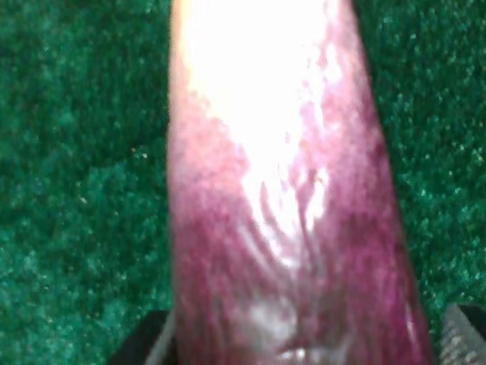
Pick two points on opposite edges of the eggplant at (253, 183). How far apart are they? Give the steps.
Physical span ≈ 3.2 cm
Opposite edges: (170, 191), (390, 172)
Span in the image = √((390 - 170)² + (191 - 172)²) = 221 px
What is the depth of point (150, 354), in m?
0.091
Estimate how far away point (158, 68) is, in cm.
13.9
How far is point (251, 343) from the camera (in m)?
0.090
